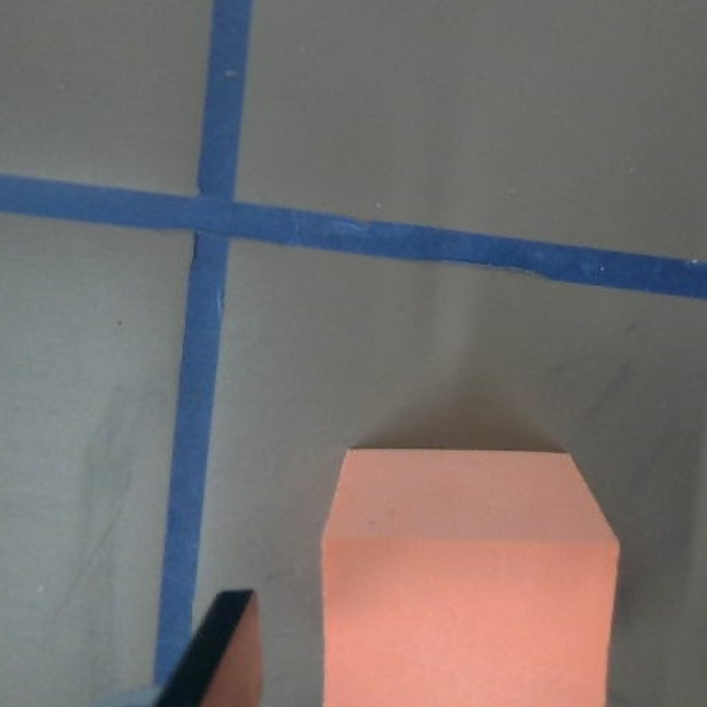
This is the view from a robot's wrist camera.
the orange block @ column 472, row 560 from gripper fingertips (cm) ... 1.4
